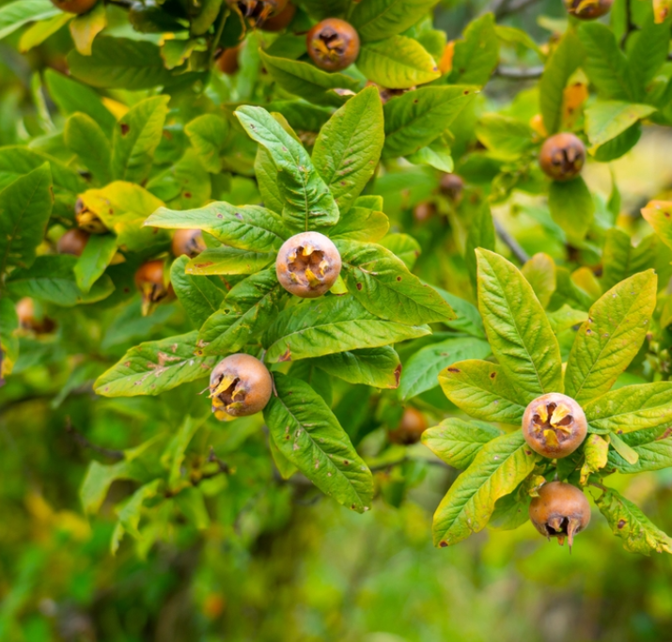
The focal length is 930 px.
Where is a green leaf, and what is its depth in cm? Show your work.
Position in the image: (332, 329)
Endpoints: (264, 336), (426, 325)
Span in pixels = sqrt((426 - 264)^2 + (336 - 325)^2) = 162 px
Real span ≈ 8.5 cm
Depth = focal length * real span / span in pixels = 930 * 8.5 / 162 = 48.8 cm
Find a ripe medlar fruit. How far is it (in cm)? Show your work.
Position in the image: (554, 425)
Endpoints: (534, 399), (575, 449)
Span in pixels = sqrt((575 - 534)^2 + (449 - 399)^2) = 65 px
Real span ≈ 3.3 cm
Depth = focal length * real span / span in pixels = 930 * 3.3 / 65 = 47.2 cm
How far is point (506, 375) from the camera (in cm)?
50.7
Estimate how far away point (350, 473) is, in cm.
48.8
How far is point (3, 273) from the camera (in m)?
0.601
